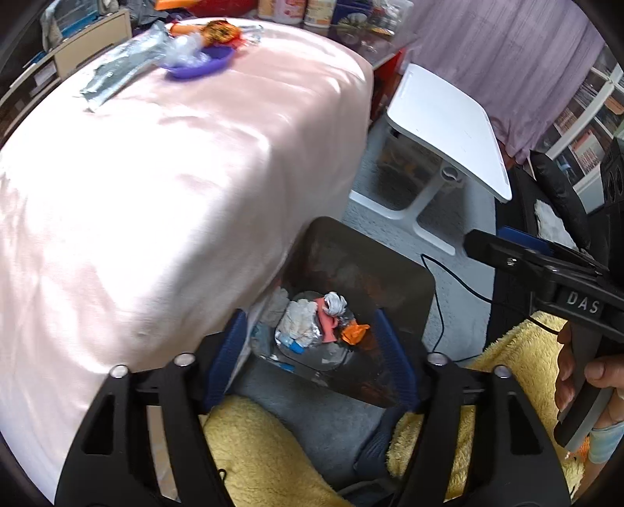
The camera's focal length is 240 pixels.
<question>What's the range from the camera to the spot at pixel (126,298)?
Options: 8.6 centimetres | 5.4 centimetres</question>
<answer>8.6 centimetres</answer>
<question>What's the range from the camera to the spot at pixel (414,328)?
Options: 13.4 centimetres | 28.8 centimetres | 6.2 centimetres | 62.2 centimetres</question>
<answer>28.8 centimetres</answer>
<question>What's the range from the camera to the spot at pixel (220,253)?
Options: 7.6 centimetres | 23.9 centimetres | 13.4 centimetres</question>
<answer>13.4 centimetres</answer>
